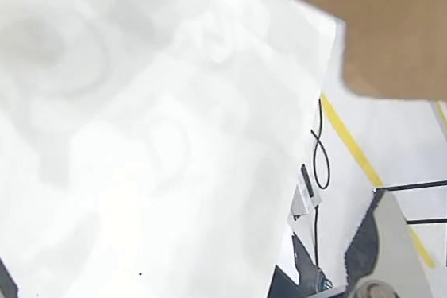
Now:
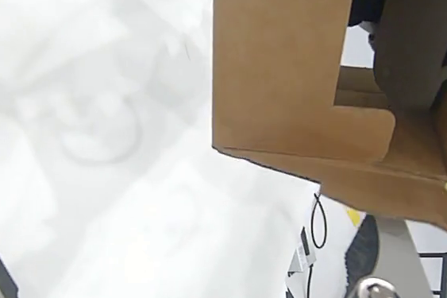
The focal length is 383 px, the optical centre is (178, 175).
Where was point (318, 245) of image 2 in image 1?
[322, 185]
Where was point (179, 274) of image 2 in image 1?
[166, 231]
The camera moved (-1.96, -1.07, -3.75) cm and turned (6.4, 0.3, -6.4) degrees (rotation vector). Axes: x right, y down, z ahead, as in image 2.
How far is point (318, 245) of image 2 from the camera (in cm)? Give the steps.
Match in image 1: (322, 185)
Lens distortion: small
Corrected for the turn = (322, 185) rotated by (-6.4, -0.3, 6.4) degrees = (317, 244)
Parallax in x = 317 − 318 = -1 px, too small to triangulate
Depth ≈ 180.1 cm
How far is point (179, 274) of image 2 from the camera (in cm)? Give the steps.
Match in image 1: (166, 231)
Lens distortion: small
Corrected for the turn = (166, 231) rotated by (-6.4, -0.3, 6.4) degrees = (155, 274)
Parallax in x = 155 − 179 = -24 px
Pixels from centre = 155 − 178 = -23 px
Depth = (focal length × move right − pixels from centre × move ahead) / parallax = (383 × (-1.96) − (-23) × (-3.75)) / (-24) = (-750.68 − 86.25) / (-24) = -836.93 / (-24) = 34.9 cm
